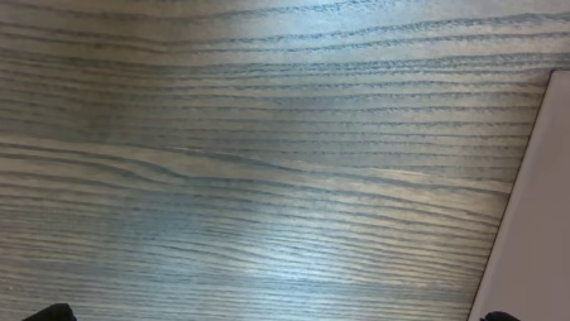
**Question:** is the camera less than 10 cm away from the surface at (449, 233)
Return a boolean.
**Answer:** false

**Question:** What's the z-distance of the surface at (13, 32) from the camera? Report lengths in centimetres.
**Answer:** 17.9 cm

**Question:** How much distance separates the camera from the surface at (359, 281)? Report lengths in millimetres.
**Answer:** 240 mm

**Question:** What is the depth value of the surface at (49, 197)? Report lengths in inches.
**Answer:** 8.1 in

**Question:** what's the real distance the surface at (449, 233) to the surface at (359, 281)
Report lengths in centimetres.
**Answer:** 5.8 cm

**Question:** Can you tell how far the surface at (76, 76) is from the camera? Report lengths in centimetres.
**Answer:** 18.7 cm

